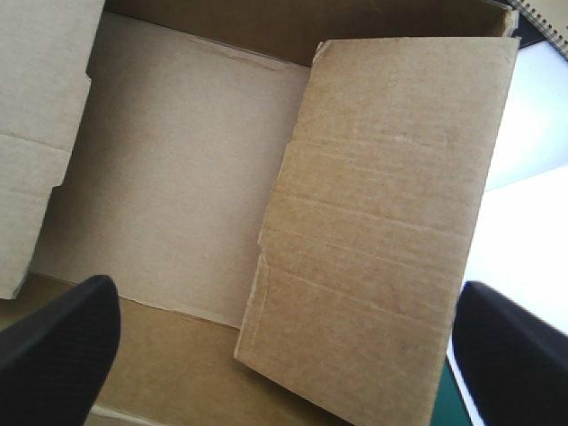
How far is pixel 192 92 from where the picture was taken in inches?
11.38

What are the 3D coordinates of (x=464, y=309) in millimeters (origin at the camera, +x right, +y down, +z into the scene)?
(47, 25, 118)

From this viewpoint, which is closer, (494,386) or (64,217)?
(494,386)

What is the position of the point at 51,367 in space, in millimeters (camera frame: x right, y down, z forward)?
(-47, 31, 91)

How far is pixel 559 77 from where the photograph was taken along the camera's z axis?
0.979ft

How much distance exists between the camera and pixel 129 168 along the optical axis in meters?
0.29

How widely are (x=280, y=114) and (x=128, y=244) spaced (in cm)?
12.8

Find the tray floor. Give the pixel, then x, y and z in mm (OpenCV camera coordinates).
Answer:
(177, 160), at (-69, -34, 287)

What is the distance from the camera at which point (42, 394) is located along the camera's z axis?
88mm

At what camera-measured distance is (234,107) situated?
0.948 feet

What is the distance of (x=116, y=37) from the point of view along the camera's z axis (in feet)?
0.95

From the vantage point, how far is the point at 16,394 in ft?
0.26

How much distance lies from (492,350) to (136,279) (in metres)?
0.23

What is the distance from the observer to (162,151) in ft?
0.94

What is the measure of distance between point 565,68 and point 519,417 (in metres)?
0.28

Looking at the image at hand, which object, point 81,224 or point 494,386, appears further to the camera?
point 81,224

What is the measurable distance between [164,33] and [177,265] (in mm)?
153

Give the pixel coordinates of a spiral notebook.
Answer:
(545,22)
